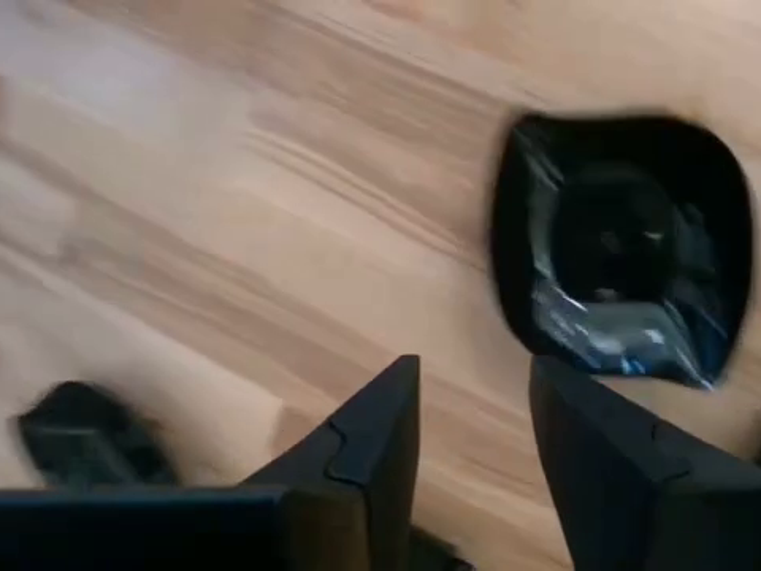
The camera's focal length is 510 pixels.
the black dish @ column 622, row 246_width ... 8.9 centimetres
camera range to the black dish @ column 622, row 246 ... 17.5 centimetres
